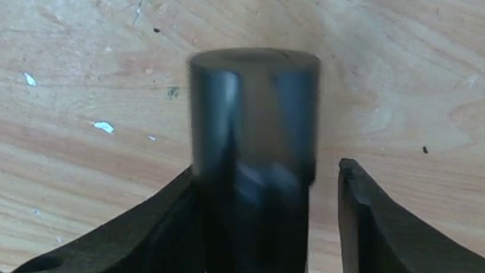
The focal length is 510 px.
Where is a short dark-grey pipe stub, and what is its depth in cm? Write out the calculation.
Pixel: (254, 133)
Opposite edges: (199, 191), (308, 191)
Apparent span = 308 - 199 = 109 px
Actual span ≈ 2.5 cm
Distance from the camera = focal length · actual span / apparent span = 510 · 2.5 / 109 = 11.7 cm
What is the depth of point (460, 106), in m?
0.173
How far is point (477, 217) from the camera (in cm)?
18.9
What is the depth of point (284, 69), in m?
0.109
